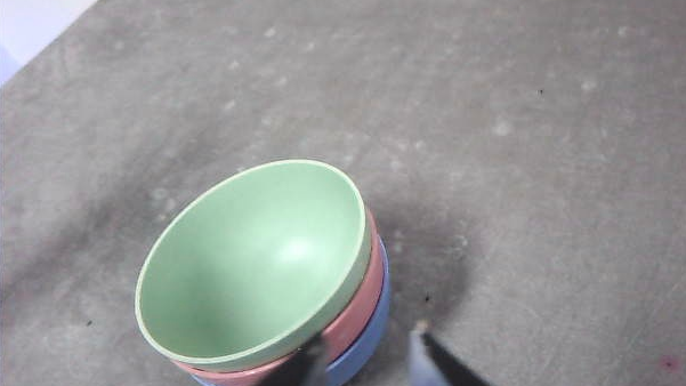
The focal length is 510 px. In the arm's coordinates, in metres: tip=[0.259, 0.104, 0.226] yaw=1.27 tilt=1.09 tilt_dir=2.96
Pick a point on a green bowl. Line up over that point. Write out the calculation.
Green bowl: pixel (257, 263)
Going straight down, the gripper lands: below the image
Error right in the image ≈ -0.120 m
Error up in the image ≈ 0.170 m
Image right, in the arm's axes = (cos(yaw), sin(yaw)) = (cos(1.27), sin(1.27)) = (0.296, 0.955)
Image up, in the arm's axes = (-sin(yaw), cos(yaw)) = (-0.955, 0.296)
Move = error right * image right + error up * image up = -0.120 * (0.296, 0.955) + 0.170 * (-0.955, 0.296) = (-0.198, -0.064) m
Goal = tip + move = (0.259, 0.104) + (-0.198, -0.064) = (0.061, 0.040) m
Distance to move = sqrt((-0.198)^2 + (-0.064)^2) = 0.208 m
Lined up before the move (within 0.02 m)? 0.208 >= 0.02, so no
